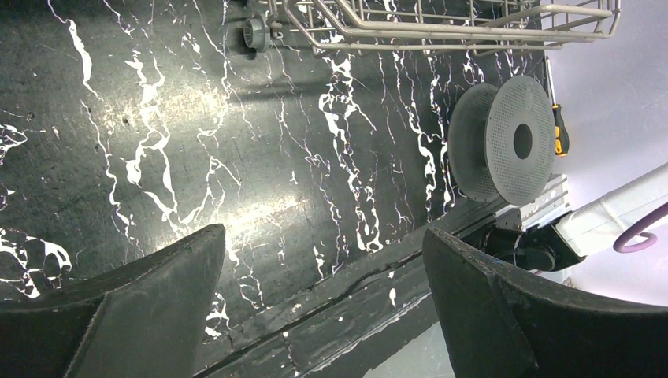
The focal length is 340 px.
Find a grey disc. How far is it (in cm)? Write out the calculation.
Pixel: (521, 137)
Endpoints: (520, 75), (520, 205)
Size in the image = 205 - 75 = 130 px
True size: about 19.5 cm
Depth = focal length * true size / size in the image = 340 * 19.5 / 130 = 51.0 cm
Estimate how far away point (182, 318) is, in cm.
10.6
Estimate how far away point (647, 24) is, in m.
0.544
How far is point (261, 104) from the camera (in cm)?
36.3
